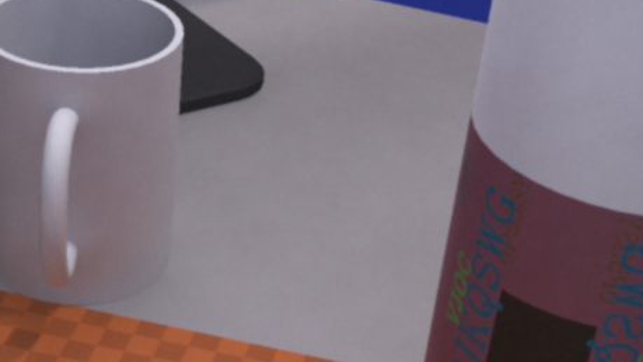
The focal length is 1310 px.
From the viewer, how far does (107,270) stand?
526mm

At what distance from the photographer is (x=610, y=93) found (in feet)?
1.050

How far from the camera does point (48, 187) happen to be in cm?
46.3

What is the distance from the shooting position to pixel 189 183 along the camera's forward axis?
2.040 feet

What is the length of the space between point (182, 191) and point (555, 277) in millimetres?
295

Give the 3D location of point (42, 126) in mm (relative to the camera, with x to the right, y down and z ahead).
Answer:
(-105, -20, 489)

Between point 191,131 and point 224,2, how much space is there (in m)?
0.168

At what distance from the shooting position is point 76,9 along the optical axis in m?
0.546

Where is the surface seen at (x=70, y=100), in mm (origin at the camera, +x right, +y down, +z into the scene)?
(-93, -30, 482)

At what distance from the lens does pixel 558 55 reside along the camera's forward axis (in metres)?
0.325

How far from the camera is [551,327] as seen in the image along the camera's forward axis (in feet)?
1.169

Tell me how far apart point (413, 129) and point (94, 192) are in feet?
0.768

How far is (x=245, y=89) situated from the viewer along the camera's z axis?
696 millimetres

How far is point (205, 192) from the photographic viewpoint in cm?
61.6

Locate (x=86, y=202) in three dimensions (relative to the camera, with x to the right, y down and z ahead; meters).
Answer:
(-0.092, 0.008, 0.506)
